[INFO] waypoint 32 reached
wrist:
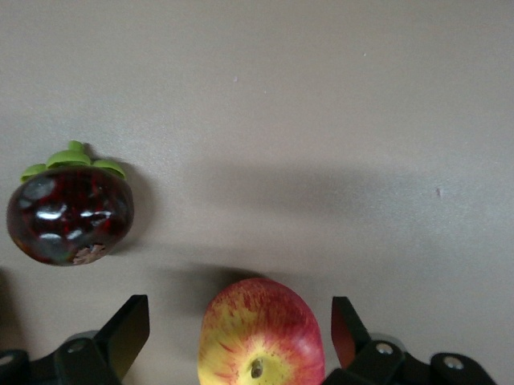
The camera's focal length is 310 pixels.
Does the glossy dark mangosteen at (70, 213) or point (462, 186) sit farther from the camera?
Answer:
point (462, 186)
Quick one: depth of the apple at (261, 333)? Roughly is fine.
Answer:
about 152 mm
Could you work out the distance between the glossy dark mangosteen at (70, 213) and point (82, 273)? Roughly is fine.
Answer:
about 73 mm
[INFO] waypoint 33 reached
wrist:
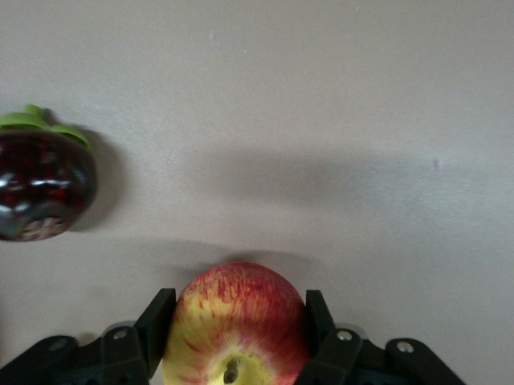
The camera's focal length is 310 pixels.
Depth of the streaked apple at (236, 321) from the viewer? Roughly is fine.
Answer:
about 122 mm
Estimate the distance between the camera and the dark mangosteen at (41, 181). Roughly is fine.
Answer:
about 139 mm
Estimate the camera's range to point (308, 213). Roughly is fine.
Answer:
about 198 mm
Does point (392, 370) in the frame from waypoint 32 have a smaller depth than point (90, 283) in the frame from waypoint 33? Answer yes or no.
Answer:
yes
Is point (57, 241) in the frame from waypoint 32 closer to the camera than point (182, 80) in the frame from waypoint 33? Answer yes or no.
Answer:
yes
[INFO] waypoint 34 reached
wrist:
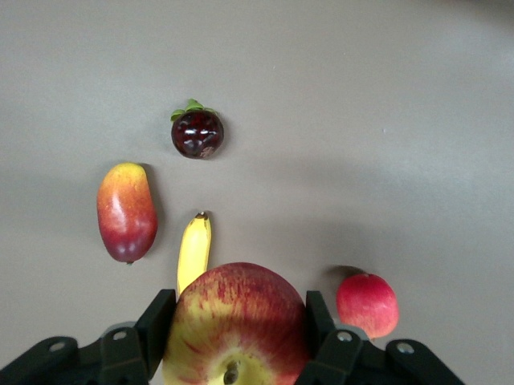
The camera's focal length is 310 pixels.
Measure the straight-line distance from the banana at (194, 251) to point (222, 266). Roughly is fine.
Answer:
about 243 mm
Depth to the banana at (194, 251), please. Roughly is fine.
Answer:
about 383 mm
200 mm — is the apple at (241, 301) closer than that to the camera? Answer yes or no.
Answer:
yes
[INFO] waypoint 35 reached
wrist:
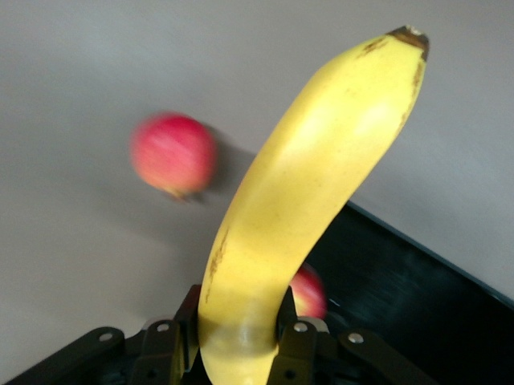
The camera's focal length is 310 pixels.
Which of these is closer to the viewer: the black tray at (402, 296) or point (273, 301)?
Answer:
point (273, 301)
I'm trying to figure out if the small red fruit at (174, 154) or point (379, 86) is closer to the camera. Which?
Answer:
point (379, 86)
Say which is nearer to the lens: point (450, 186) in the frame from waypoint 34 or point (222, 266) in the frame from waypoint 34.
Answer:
point (222, 266) in the frame from waypoint 34
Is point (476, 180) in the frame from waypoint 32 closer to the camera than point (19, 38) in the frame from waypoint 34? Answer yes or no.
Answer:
yes
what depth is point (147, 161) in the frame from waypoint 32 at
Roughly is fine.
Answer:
about 203 mm
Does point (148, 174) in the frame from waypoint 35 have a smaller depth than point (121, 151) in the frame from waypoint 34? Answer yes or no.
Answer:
yes
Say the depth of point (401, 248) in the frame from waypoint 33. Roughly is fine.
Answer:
about 205 mm
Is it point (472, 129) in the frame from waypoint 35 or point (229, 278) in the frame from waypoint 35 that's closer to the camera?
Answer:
point (229, 278) in the frame from waypoint 35
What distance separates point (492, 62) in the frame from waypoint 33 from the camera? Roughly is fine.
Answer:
about 195 mm
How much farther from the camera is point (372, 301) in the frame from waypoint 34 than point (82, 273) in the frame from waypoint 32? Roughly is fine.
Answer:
158 mm
